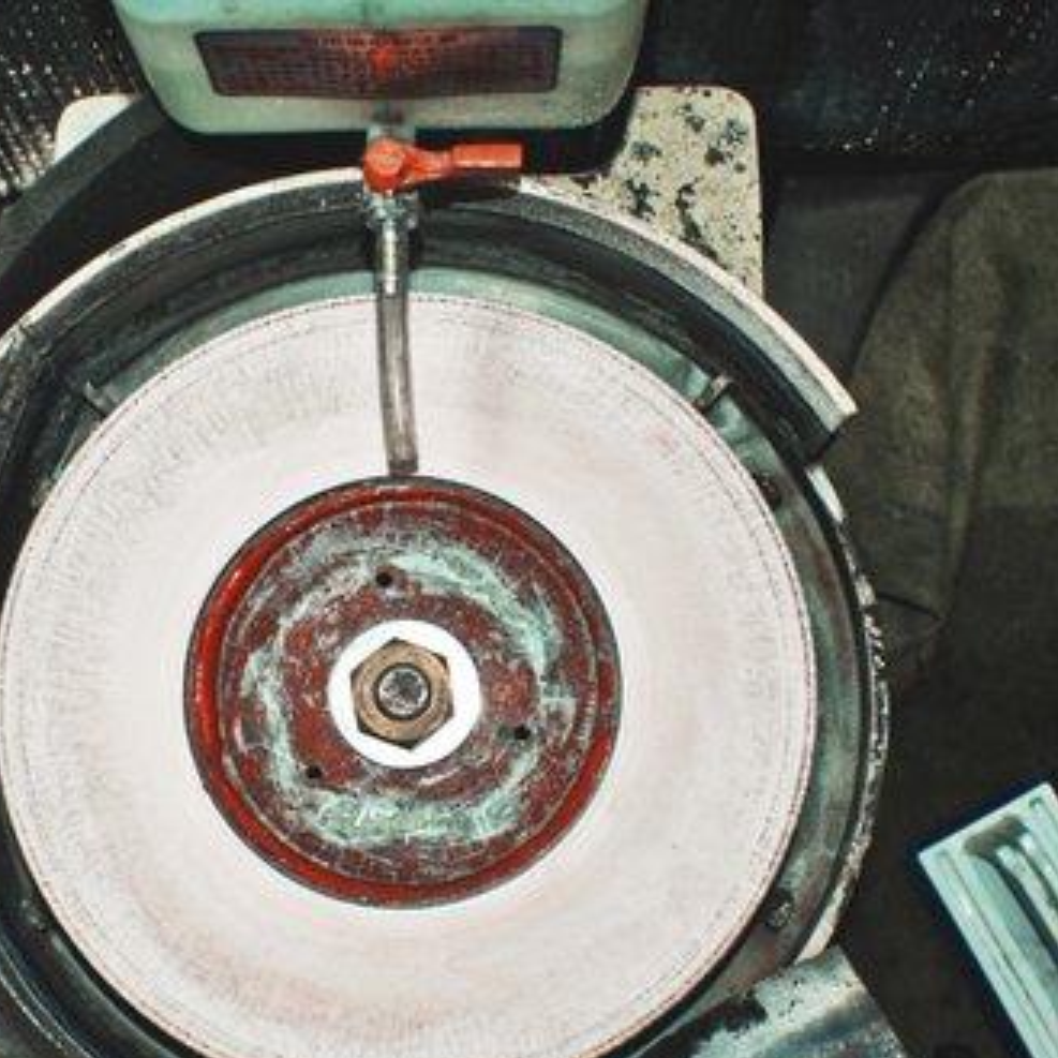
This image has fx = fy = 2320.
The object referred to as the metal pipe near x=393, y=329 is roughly 10.5 cm long.
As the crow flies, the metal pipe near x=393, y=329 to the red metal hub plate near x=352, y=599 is 11.0 cm.
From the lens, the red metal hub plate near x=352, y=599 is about 92.2 cm away.
